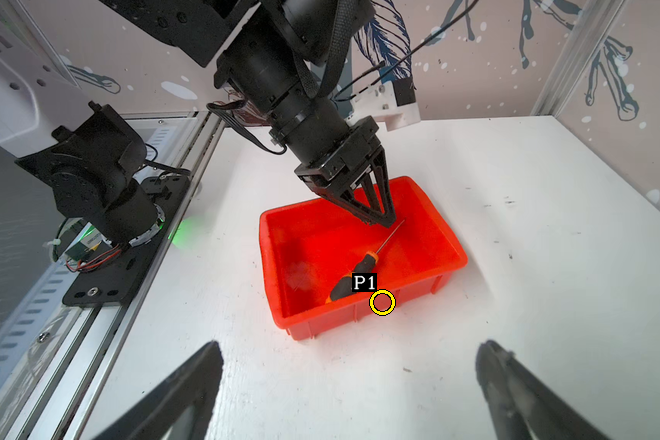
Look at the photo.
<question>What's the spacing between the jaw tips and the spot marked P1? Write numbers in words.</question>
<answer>One hundred seventy-four millimetres</answer>
